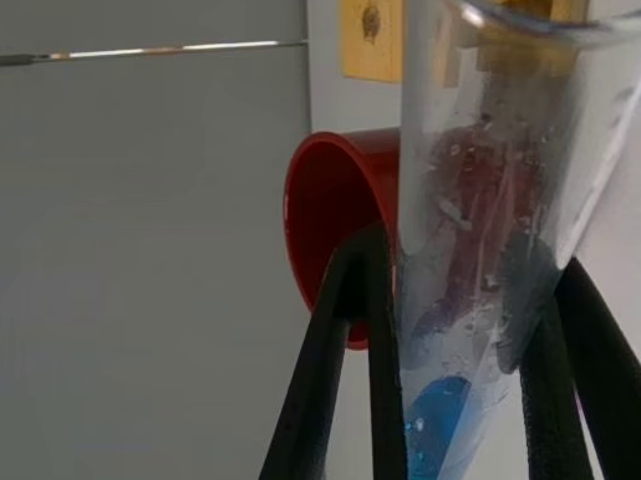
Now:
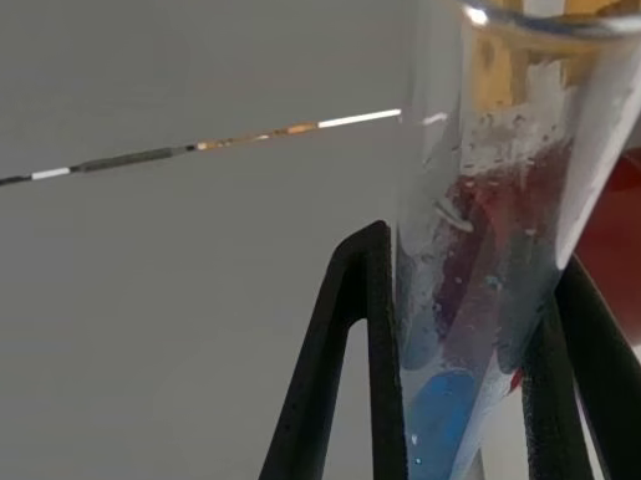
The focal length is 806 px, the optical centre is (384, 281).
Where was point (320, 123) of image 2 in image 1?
[185, 47]
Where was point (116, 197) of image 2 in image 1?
out of view
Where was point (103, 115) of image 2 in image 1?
out of view
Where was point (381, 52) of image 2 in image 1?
out of view
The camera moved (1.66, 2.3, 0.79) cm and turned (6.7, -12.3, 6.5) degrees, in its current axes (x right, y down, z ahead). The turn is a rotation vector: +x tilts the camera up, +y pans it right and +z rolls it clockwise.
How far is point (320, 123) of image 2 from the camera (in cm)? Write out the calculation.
In image 1: (185, 47)
Lens distortion: small
With the camera's turn undone = (185, 47) rotated by (-6.7, 12.3, -6.5) degrees = (346, 165)
Disparity in y = 165 − 123 = 42 px
Pixels from centre = 165 − 281 = -116 px
Depth = (focal length × move down − pixels from centre × move ahead) / disparity = (806 × 2.3 − (-116) × 0.79) / 42 = (1853.8 − (-91.64)) / 42 = 1945.44 / 42 = 46.3 cm
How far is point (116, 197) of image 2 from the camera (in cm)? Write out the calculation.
In image 1: out of view, so can't triangulate
Depth by eye ≈ 41.9 cm
